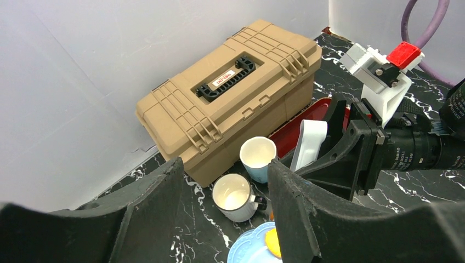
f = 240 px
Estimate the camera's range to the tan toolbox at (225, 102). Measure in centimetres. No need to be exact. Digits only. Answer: 50
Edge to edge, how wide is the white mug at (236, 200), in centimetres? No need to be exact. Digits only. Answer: 8
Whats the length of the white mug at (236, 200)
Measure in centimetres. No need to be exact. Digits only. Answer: 11
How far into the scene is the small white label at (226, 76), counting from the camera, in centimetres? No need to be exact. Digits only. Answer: 57
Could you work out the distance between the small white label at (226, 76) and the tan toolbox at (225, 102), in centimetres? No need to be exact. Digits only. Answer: 10
